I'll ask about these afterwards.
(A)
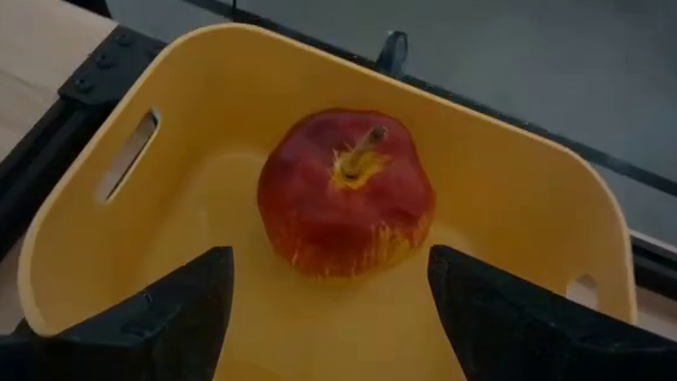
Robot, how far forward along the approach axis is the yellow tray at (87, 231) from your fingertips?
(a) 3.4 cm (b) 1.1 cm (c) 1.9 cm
a
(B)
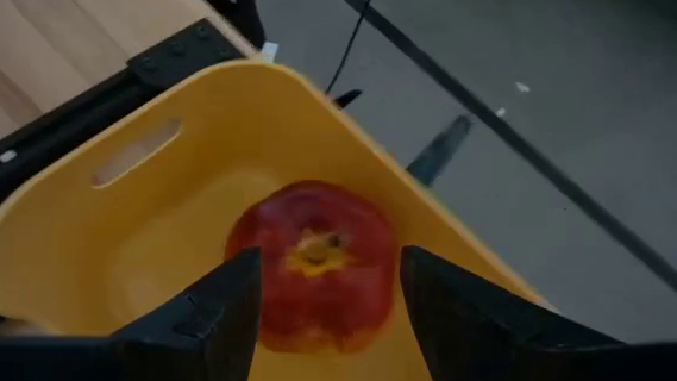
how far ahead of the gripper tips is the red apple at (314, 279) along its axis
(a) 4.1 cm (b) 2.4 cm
b
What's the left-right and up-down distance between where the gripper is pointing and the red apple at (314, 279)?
0.6 cm to the left, 2.0 cm down
